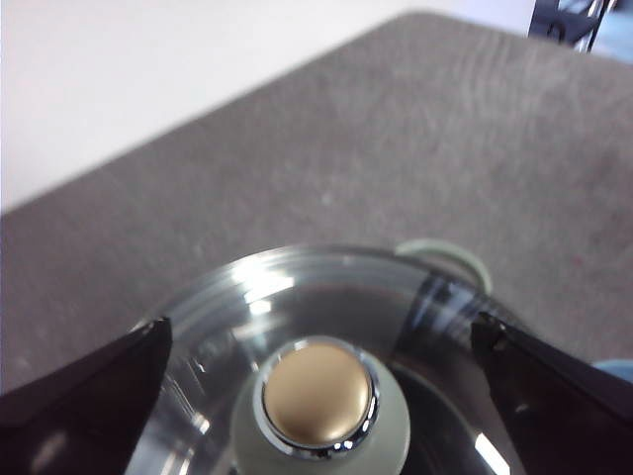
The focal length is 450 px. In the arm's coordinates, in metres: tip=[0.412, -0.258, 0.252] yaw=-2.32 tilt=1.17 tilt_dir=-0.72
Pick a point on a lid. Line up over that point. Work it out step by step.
Lid: pixel (399, 309)
Spot straight below the gripper: (334, 404)
Error right in the picture ≈ 0.037 m
Error up in the picture ≈ 0.094 m
Picture right, in the arm's axes = (cos(yaw), sin(yaw)) = (cos(-2.32), sin(-2.32)) = (-0.681, -0.732)
Picture up, in the arm's axes = (-sin(yaw), cos(yaw)) = (0.732, -0.681)
Move = error right × picture right + error up × picture up = 0.037 × (-0.681, -0.732) + 0.094 × (0.732, -0.681) = (0.044, -0.091) m
Target = tip + move = (0.412, -0.258) + (0.044, -0.091) = (0.456, -0.349) m
Length of the move = √(0.044² + (-0.091)²) = 0.101 m
Lined up already (within 0.02 m)? 0.101 ≥ 0.02, so no
